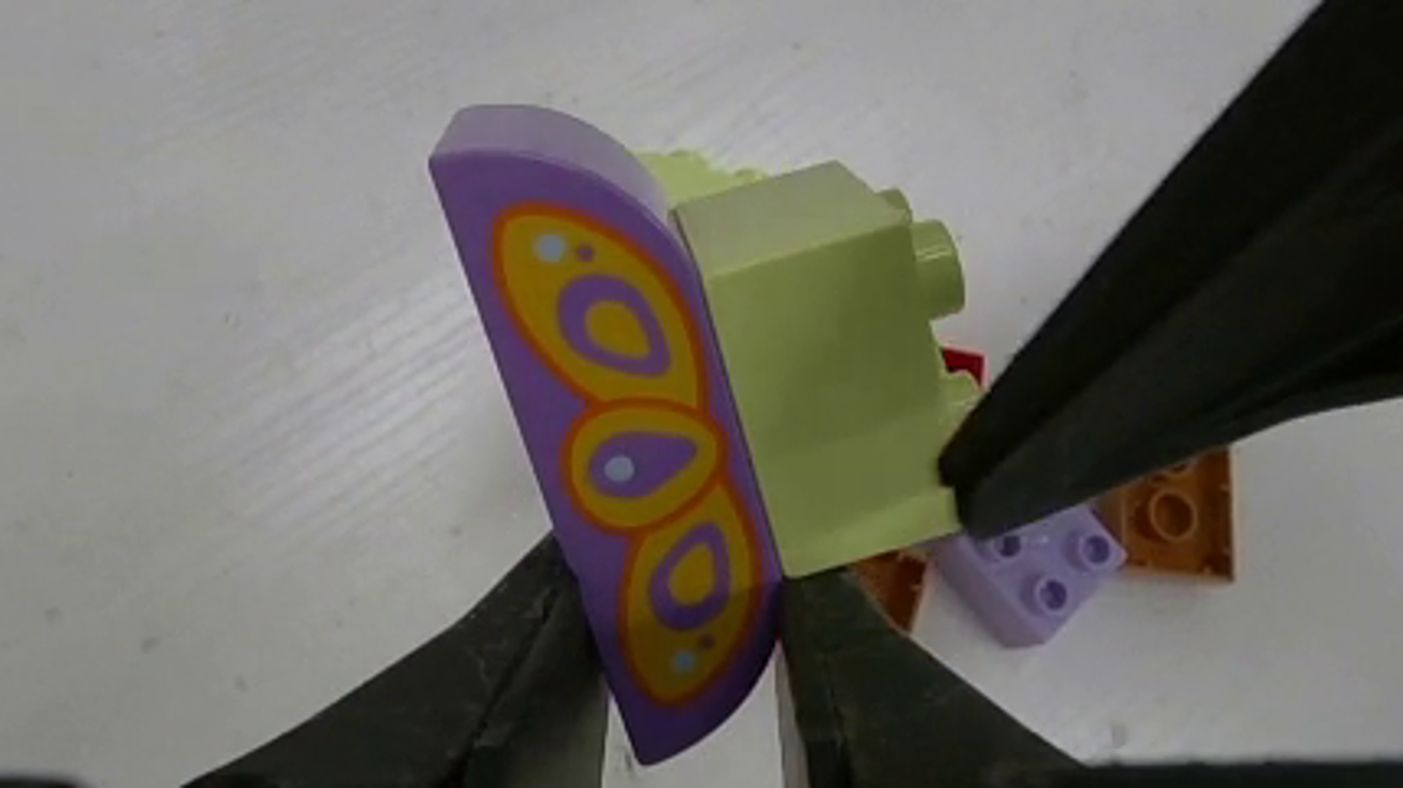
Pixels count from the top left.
Drag the lilac brick seen at (1025,580) horizontally toward the nearest side edge of the frame. Which of its sides is at the front, right or left?
right
Which way, left or right, should you tell someone standing behind the camera and facing the same way to turn so the lilac brick seen at (1025,580) is straight ahead?
right
If objects were handed over in order from the top of the image to the bottom, which of the lilac brick seen at (1025,580) or the yellow-green brick seen at (829,286) would be handed over last?
the lilac brick
